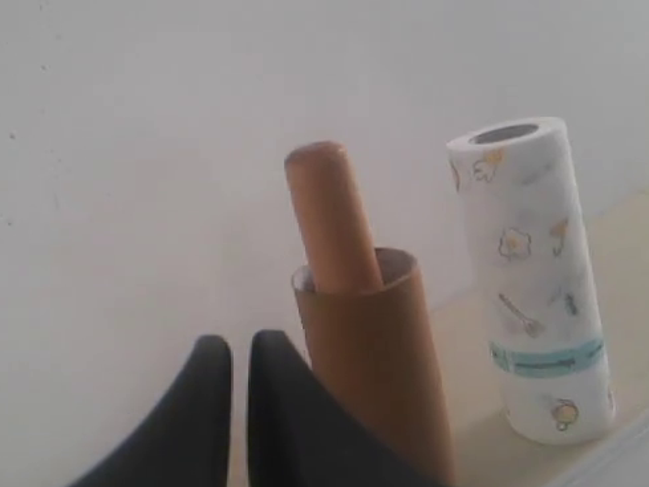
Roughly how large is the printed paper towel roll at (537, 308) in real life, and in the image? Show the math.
Actual span ≈ 24.9 cm
Edge pixels: (504, 124), (562, 443)
Span in pixels = √((562 − 504)² + (443 − 124)²) = 324 px
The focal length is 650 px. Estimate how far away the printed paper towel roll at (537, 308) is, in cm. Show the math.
Depth = focal length × actual span / span in pixels = 650 × 24.9 / 324 = 50.0 cm
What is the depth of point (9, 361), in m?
0.538
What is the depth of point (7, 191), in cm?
52.1
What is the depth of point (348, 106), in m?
0.661
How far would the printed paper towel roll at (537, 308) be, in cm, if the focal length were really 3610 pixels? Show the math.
Depth = focal length × actual span / span in pixels = 3610 × 24.9 / 324 = 277.4 cm
